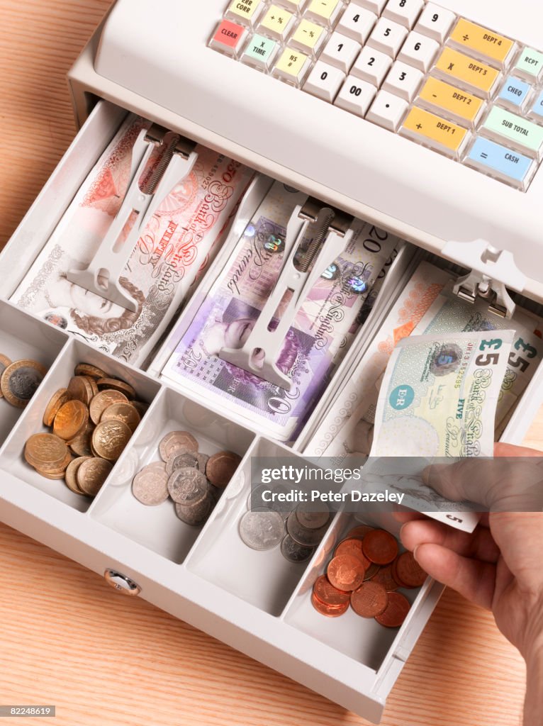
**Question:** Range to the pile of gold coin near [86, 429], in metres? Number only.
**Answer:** 0.698

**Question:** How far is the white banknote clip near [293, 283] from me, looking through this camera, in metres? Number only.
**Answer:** 0.694

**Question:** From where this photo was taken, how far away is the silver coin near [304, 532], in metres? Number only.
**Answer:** 0.689

